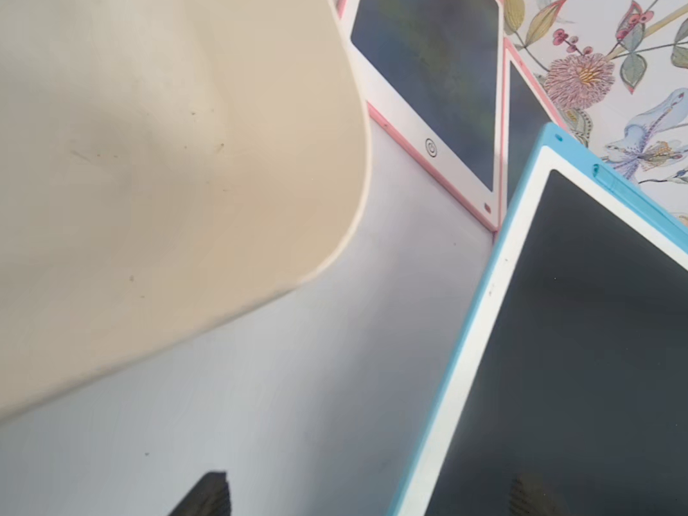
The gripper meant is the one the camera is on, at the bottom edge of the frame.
[request] Could you tell me how far to the left or right the tablet located at x=620, y=389 is from the fingers?
A. right by 10.8cm
B. left by 10.8cm
[reply] A
[request] Give the depth of the tablet located at x=620, y=389 relative to the camera.
A. 33.0cm
B. 18.8cm
C. 10.7cm
[reply] B
